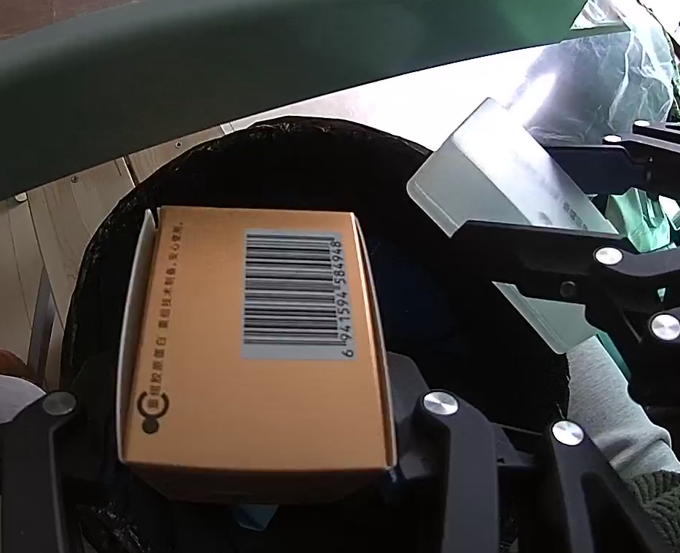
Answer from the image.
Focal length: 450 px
Operator: Depth-wise, which is further back, point (542, 210) or the orange carton at pixel (258, 348)?
Robot: Point (542, 210).
Operator: How far does the camera sit from point (377, 135)?
Robot: Approx. 22.5 centimeters.
Operator: distance point (377, 135) and point (303, 430)
Robot: Approx. 18.5 centimeters.
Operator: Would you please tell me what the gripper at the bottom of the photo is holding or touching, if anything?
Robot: An orange cardboard box
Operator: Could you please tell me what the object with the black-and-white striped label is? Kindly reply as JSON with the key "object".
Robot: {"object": "box"}
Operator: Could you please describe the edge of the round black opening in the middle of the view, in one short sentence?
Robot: The edge looks wrinkled and slightly shiny, like crumpled plastic.
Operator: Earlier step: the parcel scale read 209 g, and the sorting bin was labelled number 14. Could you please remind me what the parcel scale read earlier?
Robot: 209 g
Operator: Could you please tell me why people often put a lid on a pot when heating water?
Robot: A lid keeps the heat in, so the water boils sooner.
